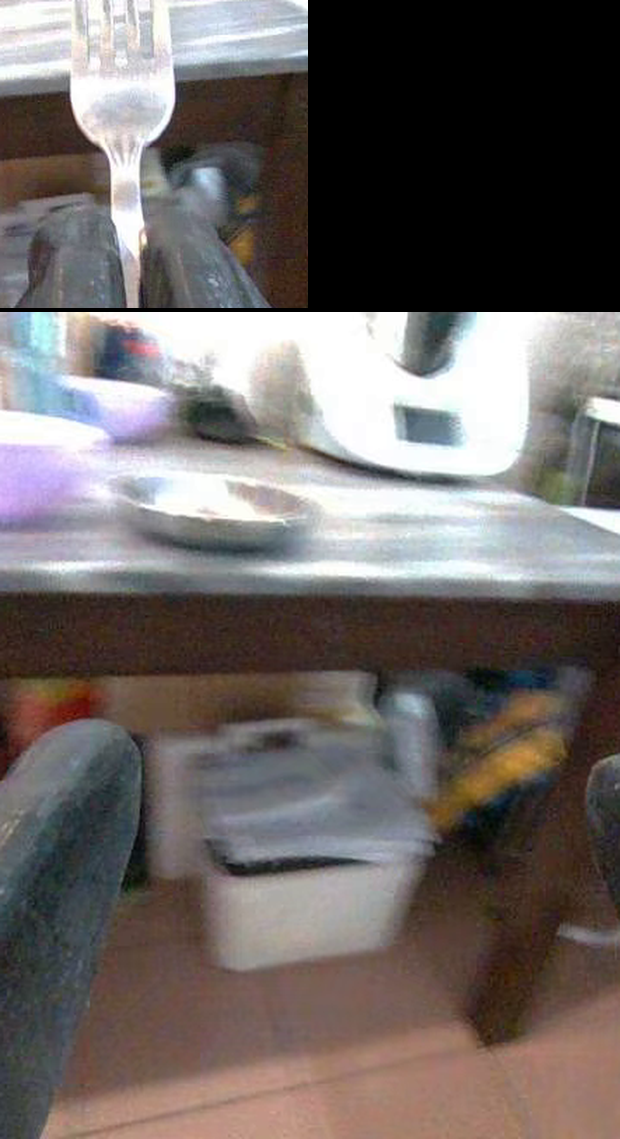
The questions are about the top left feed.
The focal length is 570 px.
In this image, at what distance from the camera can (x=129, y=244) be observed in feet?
0.333

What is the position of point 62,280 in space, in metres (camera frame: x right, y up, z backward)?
(-0.012, -0.016, -0.070)

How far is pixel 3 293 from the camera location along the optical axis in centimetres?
94.7

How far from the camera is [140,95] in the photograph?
0.401ft

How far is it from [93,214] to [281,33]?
1.889 feet

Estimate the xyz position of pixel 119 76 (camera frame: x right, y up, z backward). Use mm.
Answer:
(-8, 16, -124)

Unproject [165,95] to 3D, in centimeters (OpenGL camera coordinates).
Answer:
(0.2, 1.2, -12.3)

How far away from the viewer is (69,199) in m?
1.112

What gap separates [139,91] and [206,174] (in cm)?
104.0

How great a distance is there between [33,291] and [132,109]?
57 millimetres

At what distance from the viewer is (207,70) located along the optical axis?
55.3cm

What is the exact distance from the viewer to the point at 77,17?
140 millimetres

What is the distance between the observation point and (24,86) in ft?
1.713

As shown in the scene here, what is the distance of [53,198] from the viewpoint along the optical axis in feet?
3.625

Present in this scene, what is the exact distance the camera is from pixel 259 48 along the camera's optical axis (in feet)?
1.940
